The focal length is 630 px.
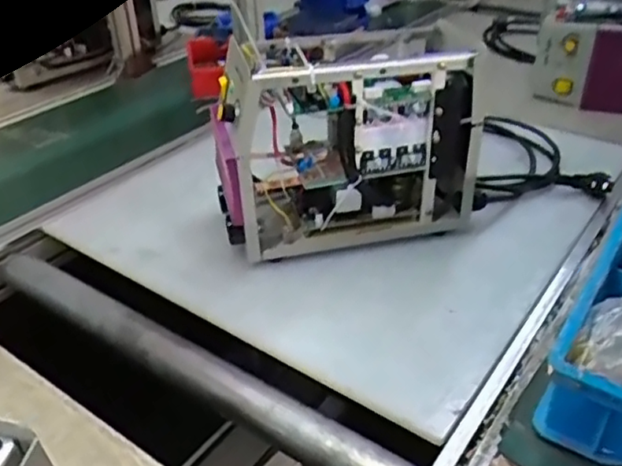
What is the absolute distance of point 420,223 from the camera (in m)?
0.802

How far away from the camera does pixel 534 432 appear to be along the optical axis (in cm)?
53.6

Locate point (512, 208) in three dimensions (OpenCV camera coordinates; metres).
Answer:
(0.279, -0.034, 0.869)

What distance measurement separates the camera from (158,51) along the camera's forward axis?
146.6cm

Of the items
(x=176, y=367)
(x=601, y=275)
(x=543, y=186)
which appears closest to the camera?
(x=601, y=275)

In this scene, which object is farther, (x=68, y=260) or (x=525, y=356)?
(x=68, y=260)

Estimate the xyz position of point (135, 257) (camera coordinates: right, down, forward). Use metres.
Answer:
(-0.225, 0.031, 0.802)

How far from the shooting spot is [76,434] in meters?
0.564

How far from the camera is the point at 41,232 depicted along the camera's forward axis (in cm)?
84.5

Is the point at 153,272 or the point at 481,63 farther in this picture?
the point at 481,63

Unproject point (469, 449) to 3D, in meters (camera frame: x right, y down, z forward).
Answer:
(0.143, 0.195, 0.565)

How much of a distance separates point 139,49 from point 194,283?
71.5cm

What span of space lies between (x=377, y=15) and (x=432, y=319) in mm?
1127

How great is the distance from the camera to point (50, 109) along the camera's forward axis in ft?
3.883

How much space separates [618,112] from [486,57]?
538 millimetres

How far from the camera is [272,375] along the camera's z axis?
0.646 m

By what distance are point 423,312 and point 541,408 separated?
18.3 centimetres

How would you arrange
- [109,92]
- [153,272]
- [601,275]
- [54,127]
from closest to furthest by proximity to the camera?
1. [601,275]
2. [153,272]
3. [54,127]
4. [109,92]

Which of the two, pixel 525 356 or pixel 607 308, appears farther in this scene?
pixel 525 356

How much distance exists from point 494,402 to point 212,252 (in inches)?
14.64

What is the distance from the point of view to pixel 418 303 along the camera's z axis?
695 mm

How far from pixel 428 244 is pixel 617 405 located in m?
0.343

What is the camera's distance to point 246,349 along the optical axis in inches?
26.25
